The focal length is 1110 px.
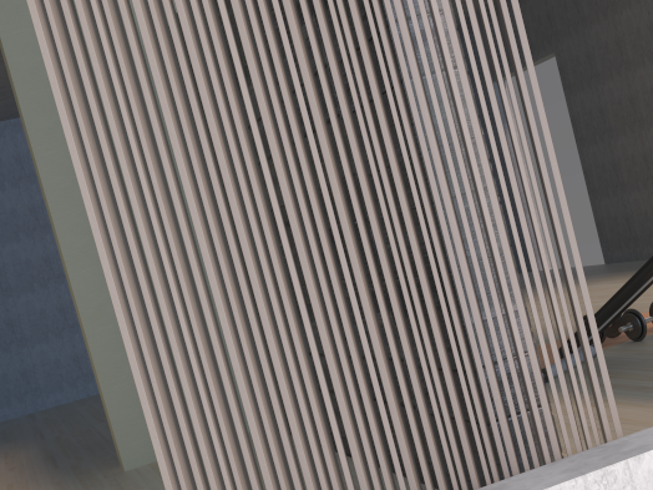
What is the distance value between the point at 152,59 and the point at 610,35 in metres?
7.82

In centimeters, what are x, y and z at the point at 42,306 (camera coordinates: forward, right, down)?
(1082, -274, 60)

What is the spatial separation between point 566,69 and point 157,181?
8.51m

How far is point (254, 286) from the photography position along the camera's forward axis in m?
2.43

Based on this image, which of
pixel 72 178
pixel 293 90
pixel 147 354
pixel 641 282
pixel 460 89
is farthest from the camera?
pixel 72 178

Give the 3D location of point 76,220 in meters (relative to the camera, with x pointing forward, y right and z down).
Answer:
(5.80, -1.29, -0.12)

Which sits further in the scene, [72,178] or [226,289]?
[72,178]

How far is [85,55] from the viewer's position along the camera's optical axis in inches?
93.8

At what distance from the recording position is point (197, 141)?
2.45m

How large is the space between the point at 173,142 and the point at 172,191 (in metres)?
0.10

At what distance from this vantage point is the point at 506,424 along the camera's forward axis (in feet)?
8.44

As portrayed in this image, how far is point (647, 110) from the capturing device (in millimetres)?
9299

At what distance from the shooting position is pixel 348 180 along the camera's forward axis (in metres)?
2.51

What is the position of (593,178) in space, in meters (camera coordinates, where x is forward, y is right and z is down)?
(10.33, 2.51, -0.62)

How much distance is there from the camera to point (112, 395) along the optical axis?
579cm

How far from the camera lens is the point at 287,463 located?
97.2 inches

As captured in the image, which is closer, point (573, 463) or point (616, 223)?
point (573, 463)

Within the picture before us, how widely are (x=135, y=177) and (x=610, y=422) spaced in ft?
7.48

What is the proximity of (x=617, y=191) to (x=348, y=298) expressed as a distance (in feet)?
21.3

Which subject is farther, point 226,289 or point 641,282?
point 641,282

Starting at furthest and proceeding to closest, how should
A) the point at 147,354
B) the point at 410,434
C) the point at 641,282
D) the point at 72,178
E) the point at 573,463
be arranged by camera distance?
the point at 72,178, the point at 641,282, the point at 410,434, the point at 573,463, the point at 147,354

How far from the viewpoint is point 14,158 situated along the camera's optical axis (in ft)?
35.6

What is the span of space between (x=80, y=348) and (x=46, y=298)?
1.90ft
